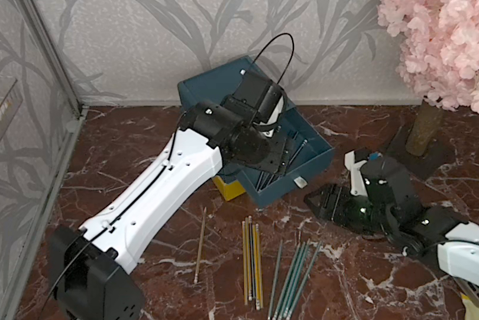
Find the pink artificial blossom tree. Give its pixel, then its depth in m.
(477, 0), 0.627 m
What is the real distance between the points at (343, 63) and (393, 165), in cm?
58.8
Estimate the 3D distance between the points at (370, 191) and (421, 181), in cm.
47.2
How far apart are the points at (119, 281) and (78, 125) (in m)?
0.862
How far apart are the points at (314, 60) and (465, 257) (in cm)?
72.3
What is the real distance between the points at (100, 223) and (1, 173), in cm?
61.1
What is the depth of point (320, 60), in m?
1.164
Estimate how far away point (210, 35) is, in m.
1.104
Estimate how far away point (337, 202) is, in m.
0.729
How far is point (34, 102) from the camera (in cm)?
107.3
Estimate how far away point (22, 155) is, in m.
1.024
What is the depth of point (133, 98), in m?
1.269
